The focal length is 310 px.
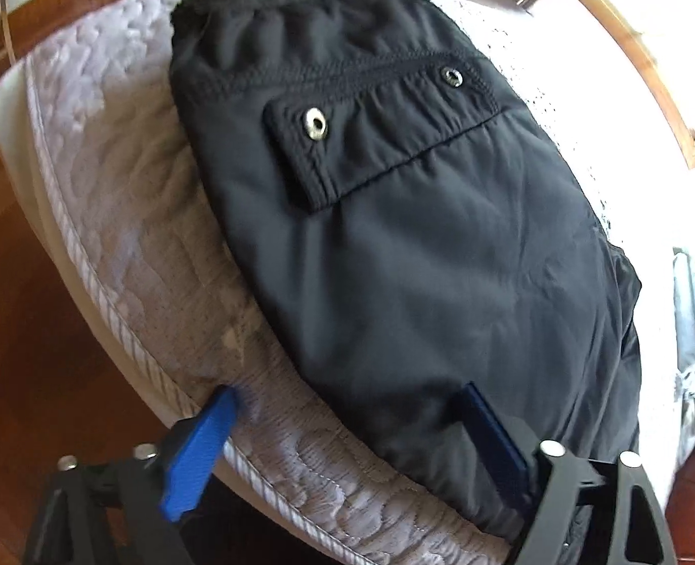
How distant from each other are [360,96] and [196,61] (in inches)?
2.70

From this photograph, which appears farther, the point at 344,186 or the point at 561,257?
the point at 561,257

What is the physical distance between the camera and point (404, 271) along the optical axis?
11.0cm

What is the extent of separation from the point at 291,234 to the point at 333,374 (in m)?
0.05

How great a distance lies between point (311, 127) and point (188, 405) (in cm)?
11.3

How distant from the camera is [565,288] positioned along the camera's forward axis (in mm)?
150

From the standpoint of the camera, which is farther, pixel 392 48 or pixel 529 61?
pixel 529 61

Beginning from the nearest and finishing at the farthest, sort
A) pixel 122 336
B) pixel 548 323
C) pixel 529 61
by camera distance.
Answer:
pixel 122 336 < pixel 548 323 < pixel 529 61

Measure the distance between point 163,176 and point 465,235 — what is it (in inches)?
5.23

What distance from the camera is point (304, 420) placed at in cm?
11.7

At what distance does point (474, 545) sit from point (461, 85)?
0.908 ft

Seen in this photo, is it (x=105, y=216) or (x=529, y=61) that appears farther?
(x=529, y=61)

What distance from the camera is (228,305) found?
11.5cm

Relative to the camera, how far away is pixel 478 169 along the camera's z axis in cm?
12.9

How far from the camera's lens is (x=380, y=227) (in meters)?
0.11

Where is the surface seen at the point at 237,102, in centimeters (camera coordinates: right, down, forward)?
(-3.7, -6.1, 8.7)

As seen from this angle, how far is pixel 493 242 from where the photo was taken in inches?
5.11

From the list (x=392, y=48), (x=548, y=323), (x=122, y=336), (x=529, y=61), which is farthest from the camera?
(x=529, y=61)

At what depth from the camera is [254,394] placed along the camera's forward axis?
0.367 feet

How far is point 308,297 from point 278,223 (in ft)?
0.09

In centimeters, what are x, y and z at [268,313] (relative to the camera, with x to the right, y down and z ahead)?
(-2.4, 0.9, 9.4)

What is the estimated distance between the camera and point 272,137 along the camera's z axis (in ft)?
0.31

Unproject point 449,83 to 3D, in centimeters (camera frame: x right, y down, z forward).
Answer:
(5.1, -10.2, 12.9)
